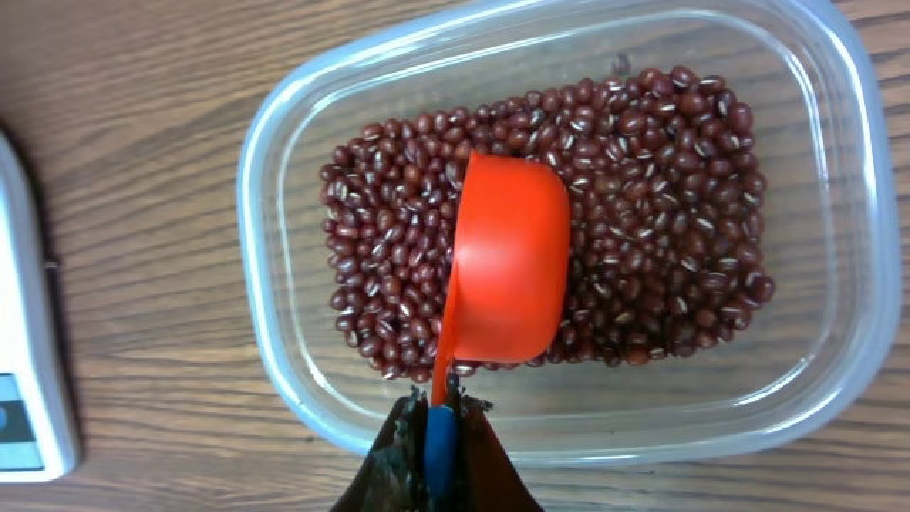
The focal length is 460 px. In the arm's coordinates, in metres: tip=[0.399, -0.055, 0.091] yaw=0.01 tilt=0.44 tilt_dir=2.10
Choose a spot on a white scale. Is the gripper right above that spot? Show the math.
White scale: at (39, 450)
Where the gripper would land: (506, 326)
Gap right in the image: about -0.243 m
Gap up in the image: about -0.076 m
Image right, in the arm's axes = (cos(yaw), sin(yaw)) = (cos(0.01), sin(0.01)) = (1.000, 0.010)
Image up, in the arm's axes = (-sin(yaw), cos(yaw)) = (-0.010, 1.000)
Move = gap right * image right + gap up * image up = -0.243 * (1.000, 0.010) + (-0.076) * (-0.010, 1.000) = (-0.242, -0.078) m
Goal = tip + move = (0.399, -0.055) + (-0.242, -0.078) = (0.157, -0.133) m
Distance to move = sqrt((-0.242)^2 + (-0.078)^2) = 0.254 m
Lined up (within 0.02 m)? 0.254 >= 0.02, so no
